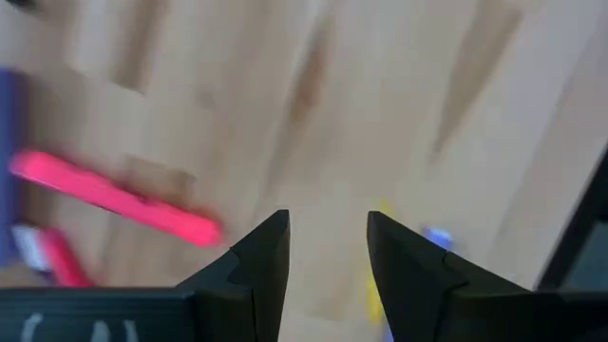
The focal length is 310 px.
the red marker at 36,166 lateral side = left
the red marker at 36,166 distance along gripper axis (centimeters) = 7
